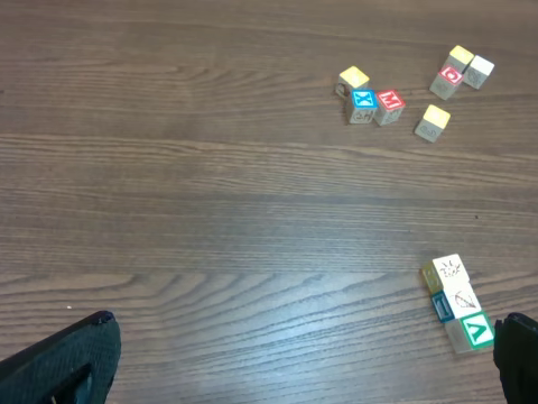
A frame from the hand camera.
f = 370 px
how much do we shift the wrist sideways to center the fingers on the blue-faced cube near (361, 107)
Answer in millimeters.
Probably 71 millimeters to the right.

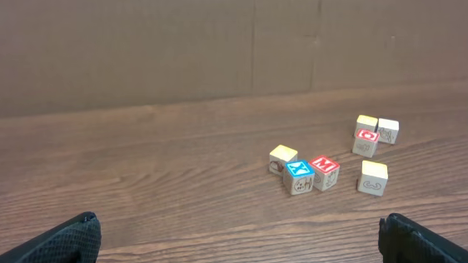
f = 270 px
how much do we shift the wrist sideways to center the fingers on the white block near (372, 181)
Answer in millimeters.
Probably 170 millimeters to the right.

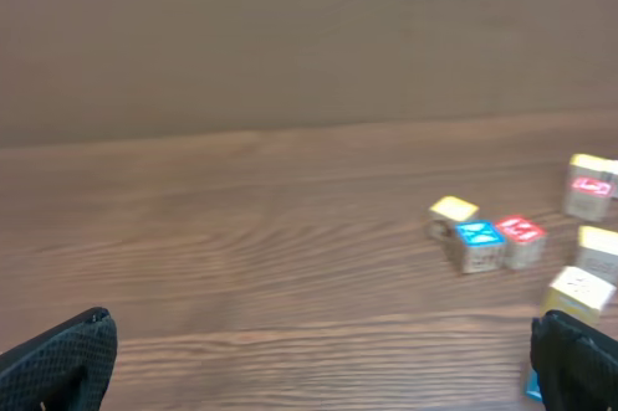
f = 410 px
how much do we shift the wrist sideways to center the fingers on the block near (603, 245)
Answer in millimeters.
Probably 222 millimeters to the right.

